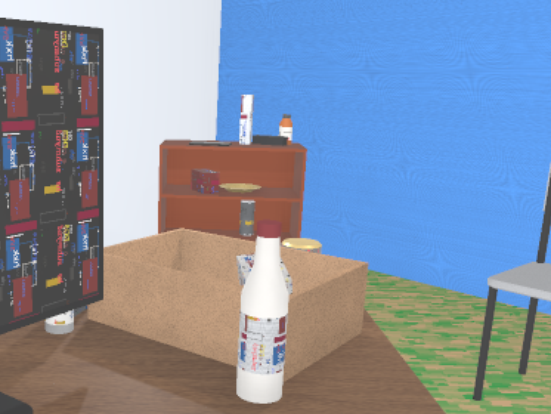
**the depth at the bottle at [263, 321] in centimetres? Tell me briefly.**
About 85.4 cm from the camera.

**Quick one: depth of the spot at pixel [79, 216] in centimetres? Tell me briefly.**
Around 90.9 cm.

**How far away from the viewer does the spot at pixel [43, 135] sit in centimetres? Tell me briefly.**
Looks like 83.5 cm.

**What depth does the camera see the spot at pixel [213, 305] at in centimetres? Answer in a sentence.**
The spot at pixel [213, 305] sits about 98.9 cm away.

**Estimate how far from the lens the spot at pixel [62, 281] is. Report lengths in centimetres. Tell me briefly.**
Estimated at 89.5 cm.

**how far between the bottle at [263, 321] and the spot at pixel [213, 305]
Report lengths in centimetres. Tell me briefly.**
Somewhere around 15.5 cm.

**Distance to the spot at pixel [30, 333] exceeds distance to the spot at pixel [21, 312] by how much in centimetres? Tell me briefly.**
20.5 cm.

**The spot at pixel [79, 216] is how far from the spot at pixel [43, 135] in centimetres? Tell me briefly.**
Best guess: 13.0 cm.

